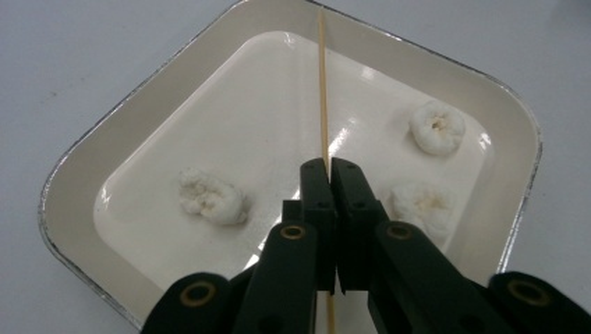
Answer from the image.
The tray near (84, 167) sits 12 centimeters from the camera.
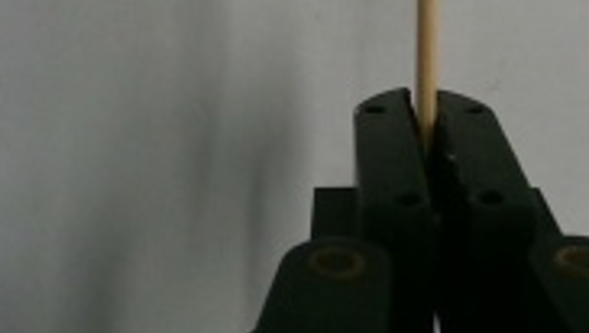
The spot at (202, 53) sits 11 centimeters from the camera.
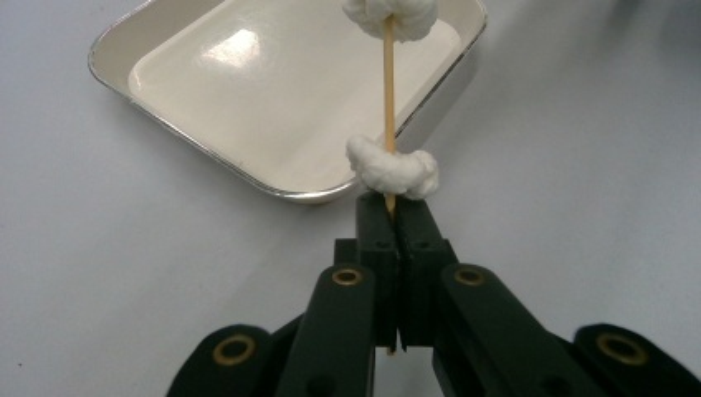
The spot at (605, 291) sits 13 centimeters from the camera.
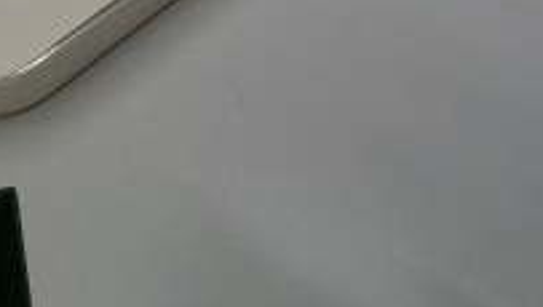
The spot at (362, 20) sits 18 centimeters from the camera.
